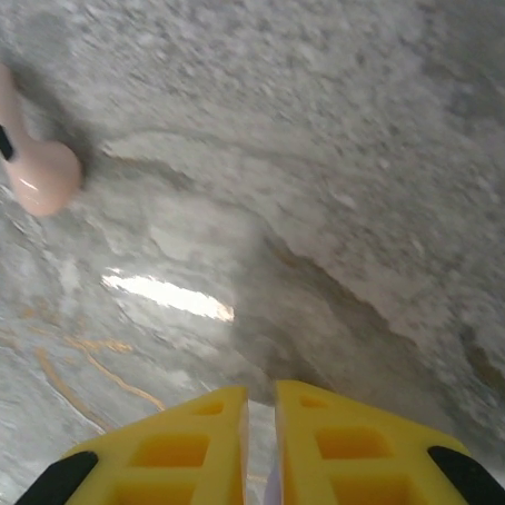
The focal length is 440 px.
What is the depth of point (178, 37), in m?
0.08
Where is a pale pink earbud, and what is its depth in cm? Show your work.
Position in the image: (43, 170)
Edges: (2, 64), (59, 209)
Apparent size = sqrt((59 - 2)**2 + (209 - 64)**2) = 156 px
Actual size ~ 3.2 cm
Depth = focal length * actual size / apparent size = 440 * 3.2 / 156 = 9.0 cm
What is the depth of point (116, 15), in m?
0.08
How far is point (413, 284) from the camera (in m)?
0.08
